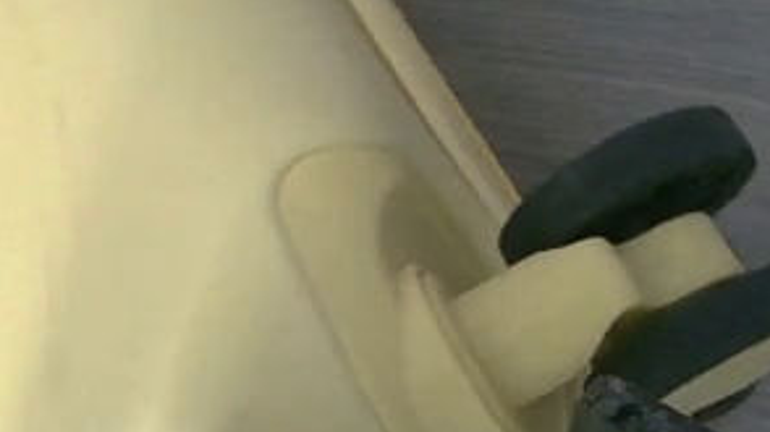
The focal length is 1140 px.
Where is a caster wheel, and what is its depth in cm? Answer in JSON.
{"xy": [666, 171], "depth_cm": 21.9}
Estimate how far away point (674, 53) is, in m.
0.41
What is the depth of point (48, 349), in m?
0.22
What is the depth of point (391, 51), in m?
0.26
